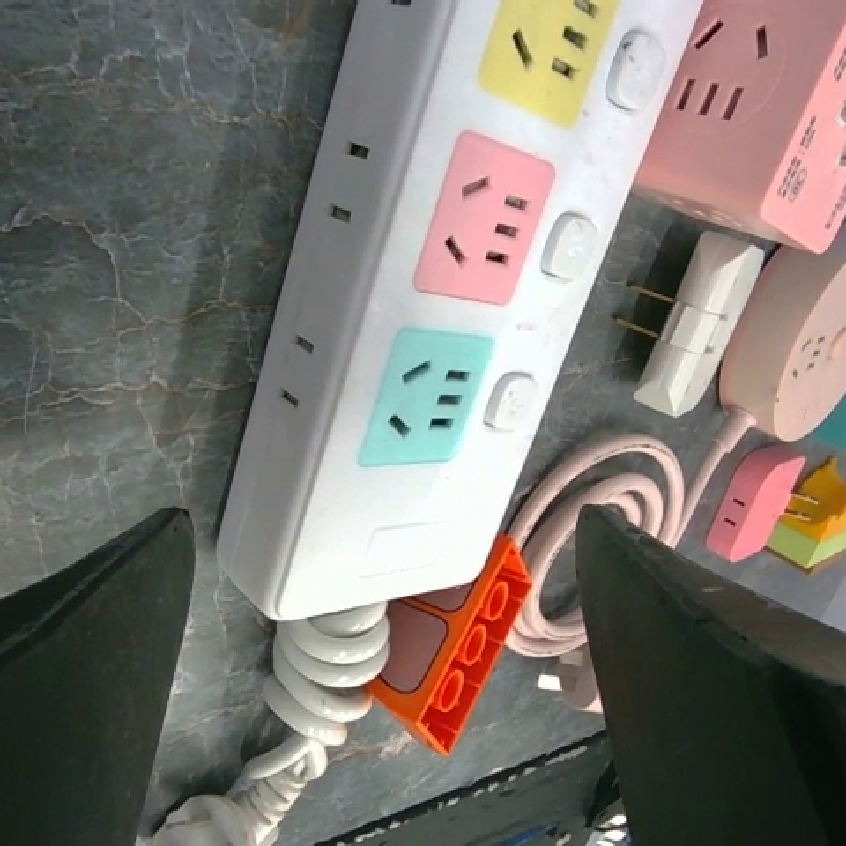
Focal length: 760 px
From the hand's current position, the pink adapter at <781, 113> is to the right.
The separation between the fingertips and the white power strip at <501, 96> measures 8.8 centimeters.
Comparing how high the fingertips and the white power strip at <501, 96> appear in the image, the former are lower.
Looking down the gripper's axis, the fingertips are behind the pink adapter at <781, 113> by 8.3 centimeters.
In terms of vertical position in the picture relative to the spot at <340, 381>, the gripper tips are further down.
